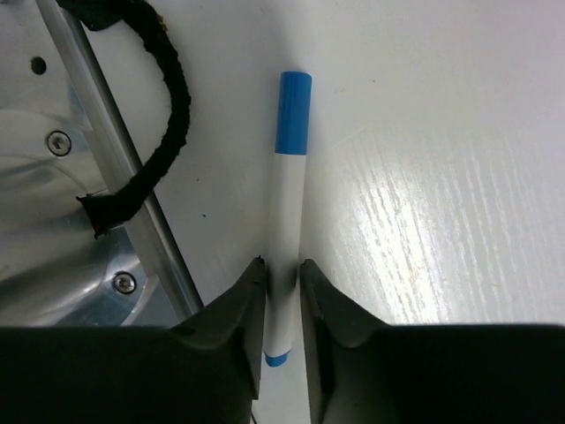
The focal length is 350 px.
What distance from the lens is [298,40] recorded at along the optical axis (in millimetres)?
132

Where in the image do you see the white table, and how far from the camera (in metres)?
(424, 132), 0.137 metres

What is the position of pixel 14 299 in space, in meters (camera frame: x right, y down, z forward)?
(-0.087, 0.026, 0.108)

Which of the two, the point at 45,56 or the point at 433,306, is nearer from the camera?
the point at 45,56

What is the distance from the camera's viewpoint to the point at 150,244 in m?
0.14

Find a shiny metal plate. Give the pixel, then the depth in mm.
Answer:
(44,221), 122 mm

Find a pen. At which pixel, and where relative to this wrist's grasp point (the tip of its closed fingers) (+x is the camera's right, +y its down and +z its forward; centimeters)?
[290, 190], offset (0.3, -3.1, -1.7)

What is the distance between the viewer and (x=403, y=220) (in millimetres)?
144

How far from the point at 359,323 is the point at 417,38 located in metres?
0.11

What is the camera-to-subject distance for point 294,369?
161mm

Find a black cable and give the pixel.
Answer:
(179, 91)

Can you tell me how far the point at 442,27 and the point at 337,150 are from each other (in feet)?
0.19

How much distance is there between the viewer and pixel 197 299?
157mm

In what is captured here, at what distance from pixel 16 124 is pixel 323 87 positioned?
11.6cm

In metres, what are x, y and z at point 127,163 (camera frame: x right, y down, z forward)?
(-0.066, -0.021, 0.141)

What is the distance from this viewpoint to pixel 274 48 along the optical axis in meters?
0.13

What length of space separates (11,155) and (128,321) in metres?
0.08

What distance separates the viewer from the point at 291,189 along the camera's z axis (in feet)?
0.43

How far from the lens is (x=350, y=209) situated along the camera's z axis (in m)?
0.14
